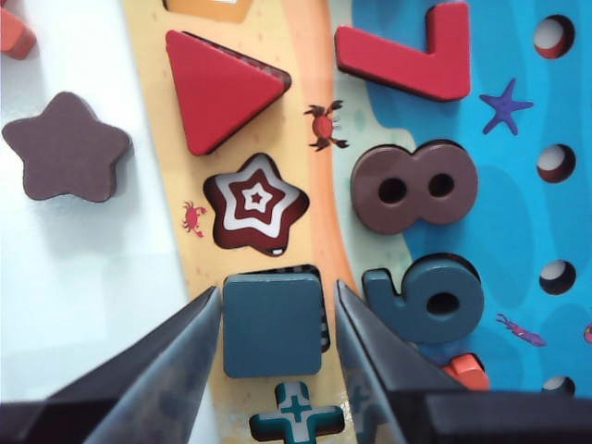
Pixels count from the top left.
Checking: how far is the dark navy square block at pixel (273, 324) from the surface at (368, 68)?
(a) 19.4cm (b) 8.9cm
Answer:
b
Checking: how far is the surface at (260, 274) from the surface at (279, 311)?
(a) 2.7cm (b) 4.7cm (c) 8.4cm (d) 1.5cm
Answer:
d
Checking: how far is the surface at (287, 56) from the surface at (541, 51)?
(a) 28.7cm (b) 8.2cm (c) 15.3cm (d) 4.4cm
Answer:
b
